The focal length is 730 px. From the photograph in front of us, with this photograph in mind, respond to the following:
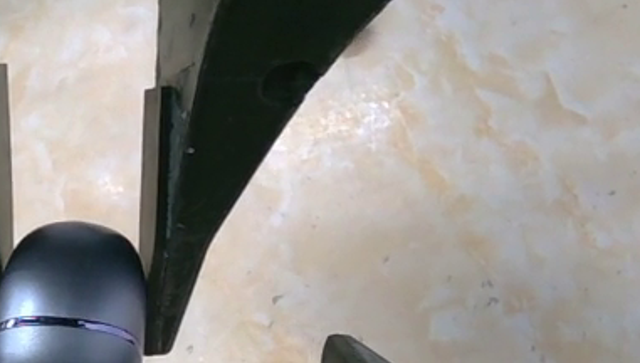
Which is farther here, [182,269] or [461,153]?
[461,153]

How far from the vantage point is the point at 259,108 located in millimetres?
104

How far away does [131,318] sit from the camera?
11.9 cm

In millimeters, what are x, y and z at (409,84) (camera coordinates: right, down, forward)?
(38, -42, 343)

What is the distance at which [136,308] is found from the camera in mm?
121

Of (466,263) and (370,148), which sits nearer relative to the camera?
(466,263)

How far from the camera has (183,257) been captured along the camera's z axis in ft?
0.412

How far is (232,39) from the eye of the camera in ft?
0.294

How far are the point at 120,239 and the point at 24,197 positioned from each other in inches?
10.63

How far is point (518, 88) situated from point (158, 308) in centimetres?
23.7

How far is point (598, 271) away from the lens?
0.300 m

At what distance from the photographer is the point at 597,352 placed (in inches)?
11.40

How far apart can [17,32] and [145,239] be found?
32.3cm

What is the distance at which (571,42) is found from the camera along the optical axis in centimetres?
33.4

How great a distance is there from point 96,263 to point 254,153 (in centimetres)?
3.3

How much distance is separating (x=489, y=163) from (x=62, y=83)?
0.737 ft

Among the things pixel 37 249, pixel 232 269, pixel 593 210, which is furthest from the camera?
pixel 232 269

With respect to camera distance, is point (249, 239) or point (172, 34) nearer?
point (172, 34)

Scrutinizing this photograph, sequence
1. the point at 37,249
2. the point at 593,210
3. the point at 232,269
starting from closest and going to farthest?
the point at 37,249 < the point at 593,210 < the point at 232,269

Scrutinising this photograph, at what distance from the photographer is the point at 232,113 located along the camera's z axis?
0.103 metres

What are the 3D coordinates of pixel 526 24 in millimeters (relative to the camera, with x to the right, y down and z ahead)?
(86, -66, 342)

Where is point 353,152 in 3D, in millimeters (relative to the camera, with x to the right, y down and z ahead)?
(13, -13, 338)

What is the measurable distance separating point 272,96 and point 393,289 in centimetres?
22.1
